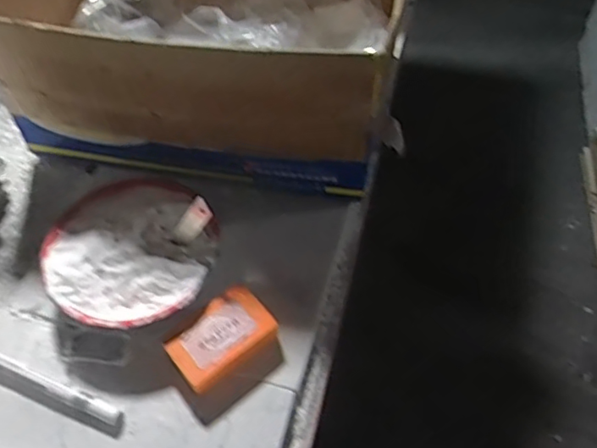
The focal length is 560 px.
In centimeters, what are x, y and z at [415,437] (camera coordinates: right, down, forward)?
(27.6, 50.3, 134.5)

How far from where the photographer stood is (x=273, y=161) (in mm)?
602

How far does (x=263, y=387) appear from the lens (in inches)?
20.34

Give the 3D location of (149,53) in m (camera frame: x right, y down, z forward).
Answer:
(-0.133, -0.152, 0.499)

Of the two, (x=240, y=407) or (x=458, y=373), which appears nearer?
(x=240, y=407)

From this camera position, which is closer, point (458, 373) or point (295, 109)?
point (295, 109)

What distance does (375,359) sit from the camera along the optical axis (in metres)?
1.357

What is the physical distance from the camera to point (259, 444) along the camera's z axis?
486mm

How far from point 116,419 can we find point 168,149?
28.0 cm

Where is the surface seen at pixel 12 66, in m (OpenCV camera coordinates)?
(-0.283, -0.156, 0.551)

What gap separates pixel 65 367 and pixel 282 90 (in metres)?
0.324

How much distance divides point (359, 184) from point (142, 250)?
9.29 inches

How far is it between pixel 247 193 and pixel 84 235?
0.182m

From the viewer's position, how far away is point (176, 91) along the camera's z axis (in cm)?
53.0

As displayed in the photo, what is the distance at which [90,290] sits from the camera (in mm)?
521

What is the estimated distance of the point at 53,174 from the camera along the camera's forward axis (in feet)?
2.218

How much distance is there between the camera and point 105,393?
1.672ft

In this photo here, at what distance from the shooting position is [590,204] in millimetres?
1535

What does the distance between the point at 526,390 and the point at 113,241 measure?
3.622 feet

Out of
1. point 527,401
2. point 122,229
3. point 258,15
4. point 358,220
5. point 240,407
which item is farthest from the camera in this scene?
point 527,401

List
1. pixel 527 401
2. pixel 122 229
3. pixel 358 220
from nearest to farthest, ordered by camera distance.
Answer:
1. pixel 122 229
2. pixel 358 220
3. pixel 527 401

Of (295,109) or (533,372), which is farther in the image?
(533,372)

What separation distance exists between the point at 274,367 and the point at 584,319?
118.9 cm
